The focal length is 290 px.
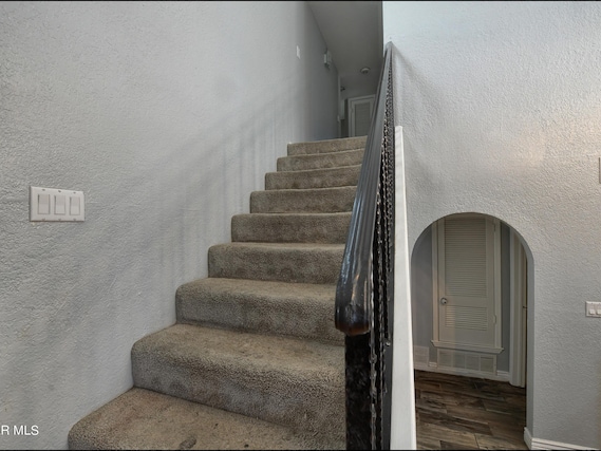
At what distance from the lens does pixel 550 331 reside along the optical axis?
7.43ft

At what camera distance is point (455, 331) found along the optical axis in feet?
13.1

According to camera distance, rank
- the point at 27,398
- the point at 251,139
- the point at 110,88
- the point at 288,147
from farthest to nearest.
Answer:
the point at 288,147, the point at 251,139, the point at 110,88, the point at 27,398

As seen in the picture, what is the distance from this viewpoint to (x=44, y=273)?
0.84 meters

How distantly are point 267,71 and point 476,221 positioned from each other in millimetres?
3279

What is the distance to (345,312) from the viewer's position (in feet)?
1.62

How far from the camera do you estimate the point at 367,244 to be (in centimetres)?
57

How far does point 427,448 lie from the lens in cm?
272

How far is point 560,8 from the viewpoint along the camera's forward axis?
2.11 m

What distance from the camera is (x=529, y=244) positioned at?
2.24 meters

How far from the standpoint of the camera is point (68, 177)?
91 cm

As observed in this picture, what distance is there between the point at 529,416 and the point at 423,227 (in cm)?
199

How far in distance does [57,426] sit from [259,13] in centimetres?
269

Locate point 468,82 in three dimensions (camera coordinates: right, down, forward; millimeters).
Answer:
(1366, -1160, 2329)

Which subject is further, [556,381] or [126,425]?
[556,381]

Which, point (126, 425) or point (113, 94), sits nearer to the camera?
point (126, 425)

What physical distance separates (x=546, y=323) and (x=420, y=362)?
2243 mm

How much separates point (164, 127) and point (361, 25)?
3749mm

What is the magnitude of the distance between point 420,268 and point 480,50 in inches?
107

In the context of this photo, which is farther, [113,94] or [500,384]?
[500,384]

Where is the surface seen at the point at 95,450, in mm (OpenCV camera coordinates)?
(-602, 661, 853)

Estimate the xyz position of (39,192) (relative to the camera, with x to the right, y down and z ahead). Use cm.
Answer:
(-74, -9, 83)

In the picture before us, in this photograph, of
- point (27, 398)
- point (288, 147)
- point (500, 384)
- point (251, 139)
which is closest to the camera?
point (27, 398)
